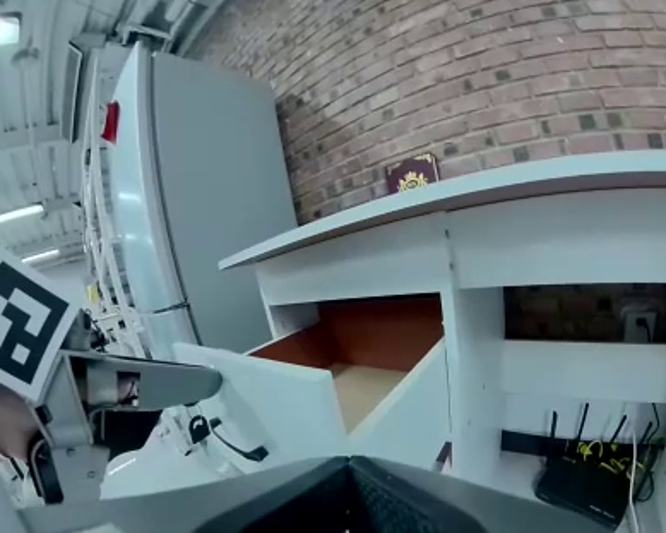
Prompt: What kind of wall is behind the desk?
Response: The wall behind the desk is made of brick.

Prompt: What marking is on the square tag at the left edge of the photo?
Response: It has a blocky black-and-white pattern, like a fiducial marker.

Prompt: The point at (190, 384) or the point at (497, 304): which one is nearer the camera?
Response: the point at (190, 384)

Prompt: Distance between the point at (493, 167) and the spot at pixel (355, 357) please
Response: 0.624 meters

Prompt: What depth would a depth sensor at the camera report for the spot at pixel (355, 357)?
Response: 0.482 meters

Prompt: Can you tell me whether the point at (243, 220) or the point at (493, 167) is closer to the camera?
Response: the point at (493, 167)

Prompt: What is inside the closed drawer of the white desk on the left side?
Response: The drawer on the left side of the desk is actually open, and it looks empty.

